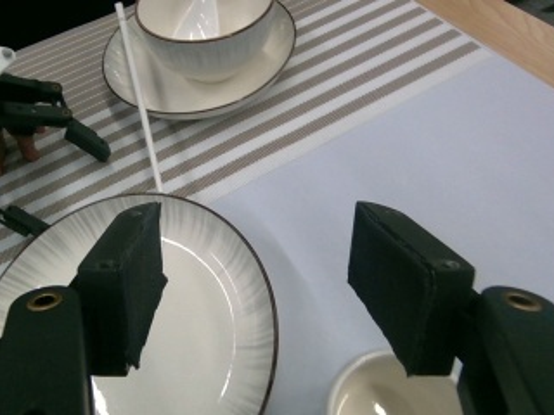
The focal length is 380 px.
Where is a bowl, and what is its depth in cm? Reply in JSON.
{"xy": [206, 21], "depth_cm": 33.9}
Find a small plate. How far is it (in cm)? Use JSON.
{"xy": [179, 99], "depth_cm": 34.6}
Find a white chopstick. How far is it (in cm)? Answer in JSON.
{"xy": [144, 120], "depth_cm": 29.2}
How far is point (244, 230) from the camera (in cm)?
27.6
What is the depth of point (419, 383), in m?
0.17
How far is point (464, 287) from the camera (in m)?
0.07
